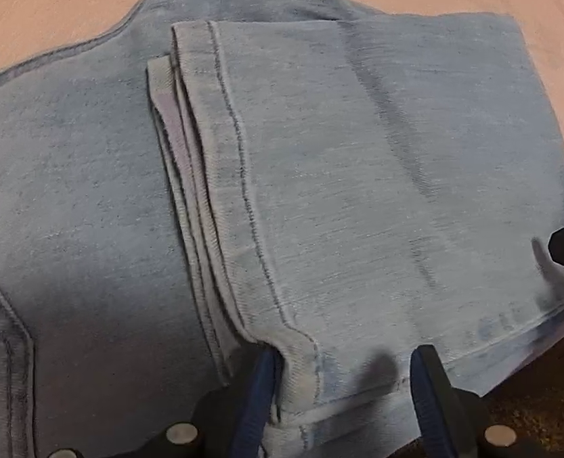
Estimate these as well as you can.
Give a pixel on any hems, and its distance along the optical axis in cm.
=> 213,189, 14.8 centimeters
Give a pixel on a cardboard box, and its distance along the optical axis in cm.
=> I can't answer that: there isn't a cardboard box in the photo.
